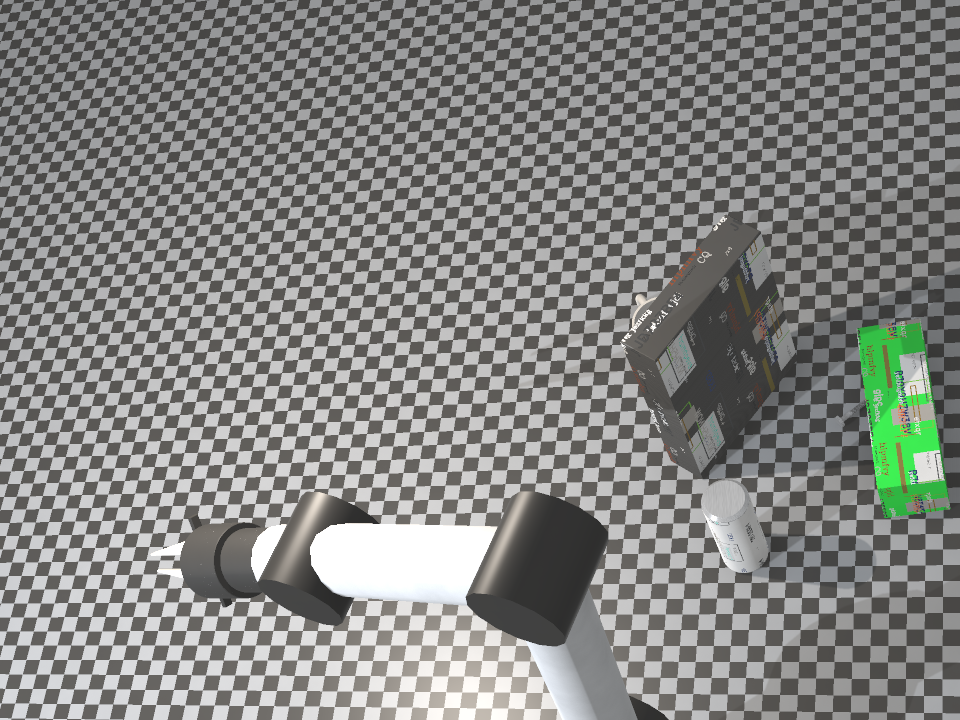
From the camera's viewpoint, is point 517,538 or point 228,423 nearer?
point 517,538

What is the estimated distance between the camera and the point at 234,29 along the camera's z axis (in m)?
2.94

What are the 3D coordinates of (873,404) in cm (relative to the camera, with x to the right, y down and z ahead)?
(44.2, 5.0, 222.0)

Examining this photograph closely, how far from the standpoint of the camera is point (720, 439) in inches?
90.55

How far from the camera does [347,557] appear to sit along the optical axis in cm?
178.7

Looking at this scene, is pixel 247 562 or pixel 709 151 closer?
pixel 247 562

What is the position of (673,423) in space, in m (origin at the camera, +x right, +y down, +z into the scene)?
(0.218, 0.071, 2.221)

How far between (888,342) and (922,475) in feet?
0.58

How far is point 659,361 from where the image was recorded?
6.905 feet

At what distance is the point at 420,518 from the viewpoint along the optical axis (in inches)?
94.35

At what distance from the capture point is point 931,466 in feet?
7.08

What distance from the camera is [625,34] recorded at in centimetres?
271.4

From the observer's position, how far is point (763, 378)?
2314mm

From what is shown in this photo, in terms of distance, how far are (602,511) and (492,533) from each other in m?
0.70

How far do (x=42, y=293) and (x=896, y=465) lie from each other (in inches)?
48.98

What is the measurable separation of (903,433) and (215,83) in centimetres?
120.9

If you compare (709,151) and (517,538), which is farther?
(709,151)
